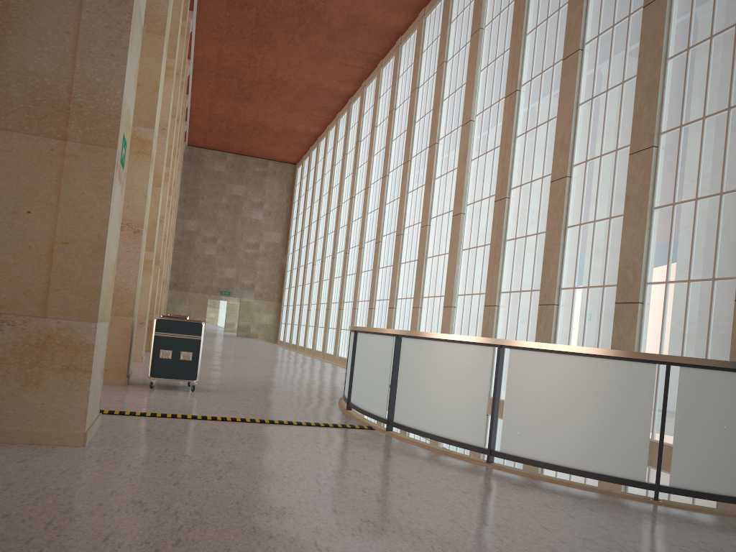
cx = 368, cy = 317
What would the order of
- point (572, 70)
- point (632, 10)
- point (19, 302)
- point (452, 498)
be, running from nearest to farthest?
point (452, 498) → point (19, 302) → point (632, 10) → point (572, 70)

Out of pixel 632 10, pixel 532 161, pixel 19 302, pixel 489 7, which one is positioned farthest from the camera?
pixel 489 7

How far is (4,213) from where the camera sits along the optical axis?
7214mm

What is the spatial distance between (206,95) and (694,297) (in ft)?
133

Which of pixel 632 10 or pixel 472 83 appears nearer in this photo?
pixel 632 10

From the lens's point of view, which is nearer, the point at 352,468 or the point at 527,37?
the point at 352,468

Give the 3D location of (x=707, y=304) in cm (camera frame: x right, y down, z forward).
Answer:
(663, -26, 1242)

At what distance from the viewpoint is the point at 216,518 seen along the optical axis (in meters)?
5.28

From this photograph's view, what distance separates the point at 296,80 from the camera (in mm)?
40875

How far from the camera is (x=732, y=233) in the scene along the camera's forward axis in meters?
12.0

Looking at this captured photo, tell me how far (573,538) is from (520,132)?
16856mm

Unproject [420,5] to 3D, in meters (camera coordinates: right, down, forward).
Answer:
(2.47, -14.79, 30.13)

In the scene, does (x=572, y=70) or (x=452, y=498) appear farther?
(x=572, y=70)

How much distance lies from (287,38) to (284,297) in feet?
97.9

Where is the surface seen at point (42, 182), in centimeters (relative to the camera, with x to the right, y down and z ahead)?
(-375, -155, 732)

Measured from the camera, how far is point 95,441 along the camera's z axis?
7753 millimetres

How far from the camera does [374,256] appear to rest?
111 feet

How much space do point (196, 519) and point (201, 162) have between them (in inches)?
2317

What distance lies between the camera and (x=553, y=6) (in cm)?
1920

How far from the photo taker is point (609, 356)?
7.98m

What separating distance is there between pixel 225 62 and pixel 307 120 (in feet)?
33.7

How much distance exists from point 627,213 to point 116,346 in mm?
11860

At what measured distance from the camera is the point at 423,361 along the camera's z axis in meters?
10.2
